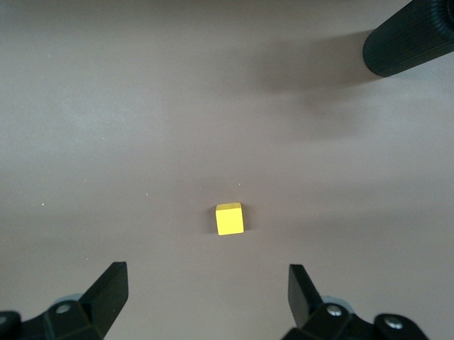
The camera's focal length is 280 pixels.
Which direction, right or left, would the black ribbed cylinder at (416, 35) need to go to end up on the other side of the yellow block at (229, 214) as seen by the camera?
Left
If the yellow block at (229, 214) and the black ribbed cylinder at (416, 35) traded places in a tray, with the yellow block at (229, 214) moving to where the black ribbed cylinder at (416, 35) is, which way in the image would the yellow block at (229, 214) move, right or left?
Right
